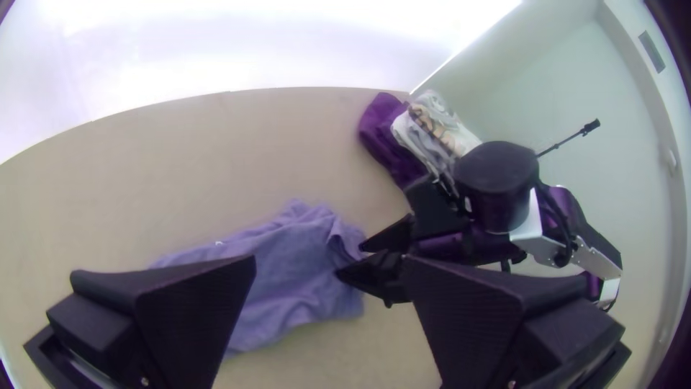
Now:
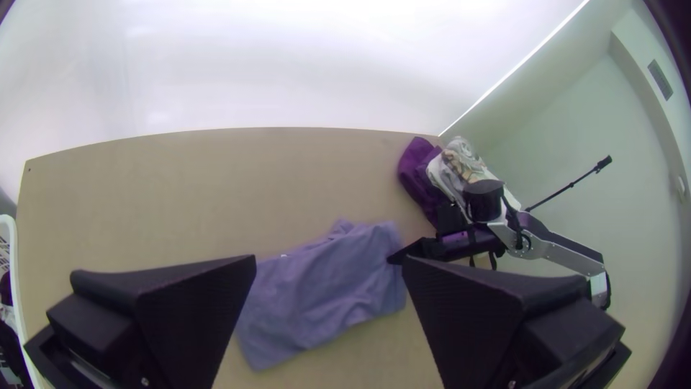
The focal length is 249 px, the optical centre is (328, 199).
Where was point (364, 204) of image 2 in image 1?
[317, 171]
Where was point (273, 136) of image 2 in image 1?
[209, 104]
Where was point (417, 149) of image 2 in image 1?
[382, 105]
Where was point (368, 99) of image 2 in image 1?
[324, 54]
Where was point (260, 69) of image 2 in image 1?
[194, 33]
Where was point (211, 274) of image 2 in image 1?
on the gripper
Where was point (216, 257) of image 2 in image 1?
[148, 250]
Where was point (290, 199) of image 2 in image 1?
[227, 174]
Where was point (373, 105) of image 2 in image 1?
[330, 61]
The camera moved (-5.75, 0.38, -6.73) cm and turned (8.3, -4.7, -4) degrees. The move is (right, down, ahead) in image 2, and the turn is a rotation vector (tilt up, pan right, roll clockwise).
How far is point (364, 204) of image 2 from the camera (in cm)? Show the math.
Same point in image 1: (317, 171)
Lens distortion: small
With the camera's turn undone = (317, 171) rotated by (-8.3, 4.7, 4) degrees = (338, 207)
Disparity in x = 338 − 364 = -26 px
Pixels from centre = 338 − 328 = 10 px
Depth = (focal length × move right − pixels from centre × move ahead) ÷ disparity = (249 × (-5.75) − 10 × (-6.73)) ÷ (-26) = (-1431.75 − (-67.3)) ÷ (-26) = -1364.45 ÷ (-26) = 52.5 cm
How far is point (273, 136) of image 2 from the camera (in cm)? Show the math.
Same point in image 1: (209, 104)
Lens distortion: too large to triangulate
Depth ≈ 49.9 cm
